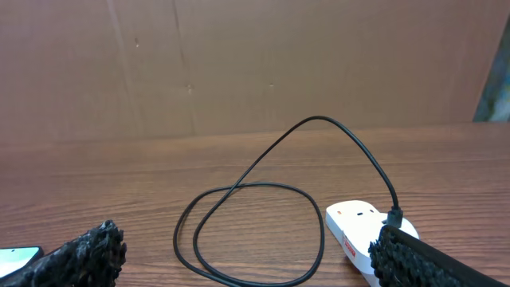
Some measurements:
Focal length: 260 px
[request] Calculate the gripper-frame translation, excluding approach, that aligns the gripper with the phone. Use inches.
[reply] Left by 11.5 inches / down by 7.6 inches.
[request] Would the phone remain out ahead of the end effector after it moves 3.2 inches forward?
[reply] Yes.
